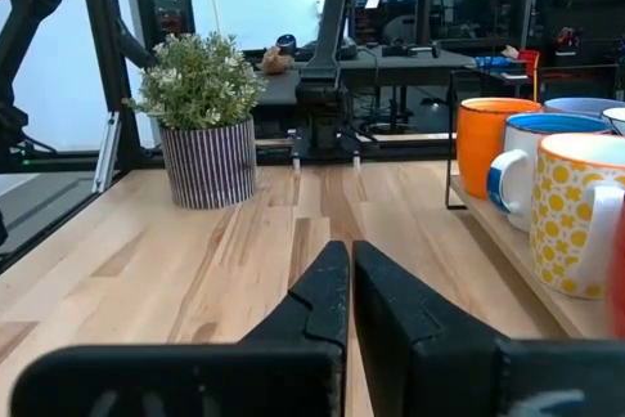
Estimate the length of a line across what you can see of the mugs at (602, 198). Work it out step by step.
True size ≈ 12.1 cm
Edges: (586, 297), (613, 136)
Size in the image = √((613 - 586)² + (297 - 136)²) = 163 px
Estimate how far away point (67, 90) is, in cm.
260.0
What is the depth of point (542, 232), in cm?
31.1
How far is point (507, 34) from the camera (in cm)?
275.0
